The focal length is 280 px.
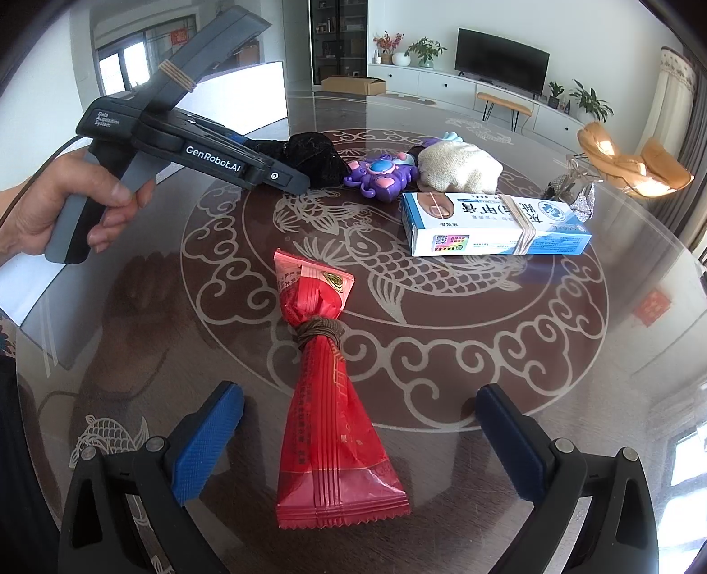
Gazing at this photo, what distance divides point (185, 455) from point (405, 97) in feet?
9.92

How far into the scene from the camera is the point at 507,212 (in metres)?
0.15

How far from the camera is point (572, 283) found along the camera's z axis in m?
0.15

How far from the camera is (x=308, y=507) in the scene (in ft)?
0.17

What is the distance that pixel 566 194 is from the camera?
18.6cm

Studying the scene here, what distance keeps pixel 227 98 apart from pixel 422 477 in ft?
1.36

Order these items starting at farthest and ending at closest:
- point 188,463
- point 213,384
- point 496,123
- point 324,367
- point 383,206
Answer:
1. point 496,123
2. point 383,206
3. point 213,384
4. point 324,367
5. point 188,463

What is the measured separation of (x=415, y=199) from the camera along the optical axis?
0.16 metres

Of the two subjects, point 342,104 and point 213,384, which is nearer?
point 213,384

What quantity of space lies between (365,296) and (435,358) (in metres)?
0.05

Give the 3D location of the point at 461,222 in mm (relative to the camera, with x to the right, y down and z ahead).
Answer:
(61, -37, 148)

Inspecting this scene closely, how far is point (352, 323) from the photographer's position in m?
0.13

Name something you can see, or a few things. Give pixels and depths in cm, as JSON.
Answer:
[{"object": "red snack packet", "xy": [328, 402], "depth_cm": 7.8}]

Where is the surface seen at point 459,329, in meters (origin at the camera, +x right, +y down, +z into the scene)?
(0.053, 0.021, 0.130)

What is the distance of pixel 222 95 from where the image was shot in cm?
26.1

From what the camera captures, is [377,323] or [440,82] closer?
[377,323]

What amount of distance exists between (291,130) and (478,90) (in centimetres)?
253.3

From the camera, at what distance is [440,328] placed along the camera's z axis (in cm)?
13.1
